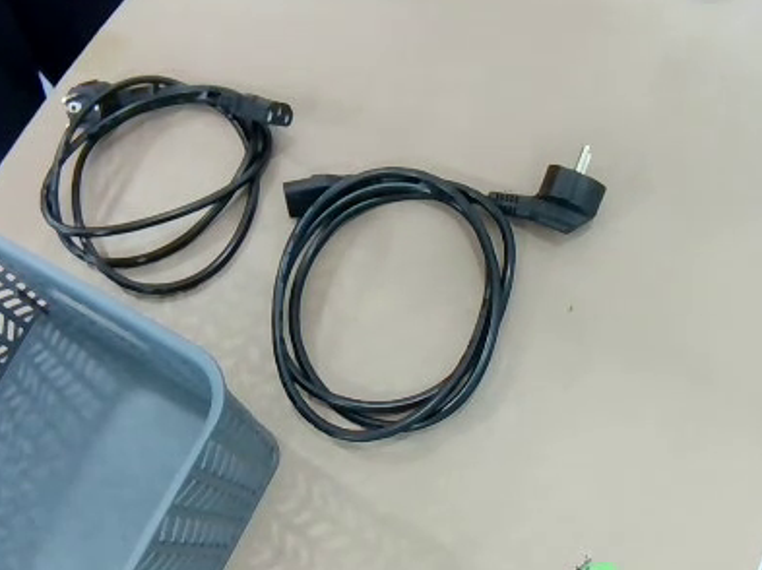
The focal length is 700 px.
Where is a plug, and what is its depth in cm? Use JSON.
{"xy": [567, 200], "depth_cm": 38.5}
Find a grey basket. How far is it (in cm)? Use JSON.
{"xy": [37, 468], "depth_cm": 41.3}
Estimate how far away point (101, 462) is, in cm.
40.8
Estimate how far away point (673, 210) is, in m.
0.404
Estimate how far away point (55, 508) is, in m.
0.405
